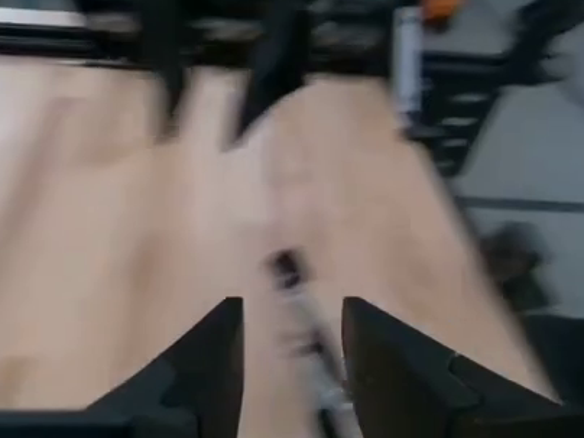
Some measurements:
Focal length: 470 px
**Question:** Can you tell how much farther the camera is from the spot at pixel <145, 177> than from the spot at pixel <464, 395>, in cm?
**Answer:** 44.8 centimeters

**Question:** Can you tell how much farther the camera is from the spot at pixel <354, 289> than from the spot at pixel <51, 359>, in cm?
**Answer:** 10.0 centimeters

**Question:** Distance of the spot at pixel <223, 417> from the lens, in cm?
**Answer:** 7.4 centimeters

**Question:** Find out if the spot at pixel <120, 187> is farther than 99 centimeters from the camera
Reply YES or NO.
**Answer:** NO

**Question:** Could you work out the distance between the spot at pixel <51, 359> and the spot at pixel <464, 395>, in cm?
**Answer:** 34.9 centimeters

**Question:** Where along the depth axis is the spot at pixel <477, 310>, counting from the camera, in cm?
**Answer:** 43.9 centimeters

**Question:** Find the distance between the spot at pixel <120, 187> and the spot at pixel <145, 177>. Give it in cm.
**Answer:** 3.1 centimeters

